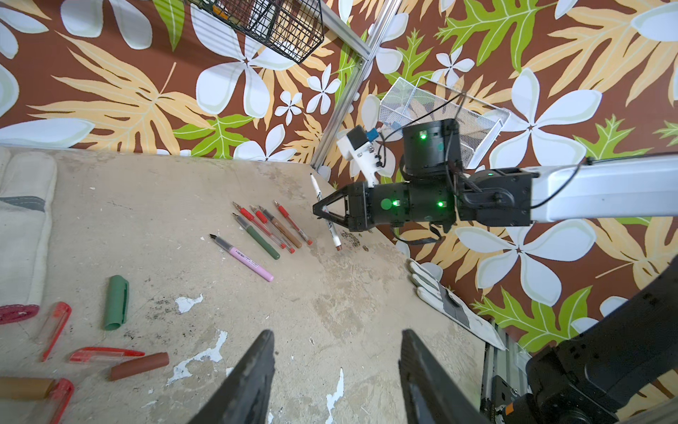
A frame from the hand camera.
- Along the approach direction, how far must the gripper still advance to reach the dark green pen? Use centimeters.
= 32
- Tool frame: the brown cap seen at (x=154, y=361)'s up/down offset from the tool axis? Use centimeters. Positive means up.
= -14
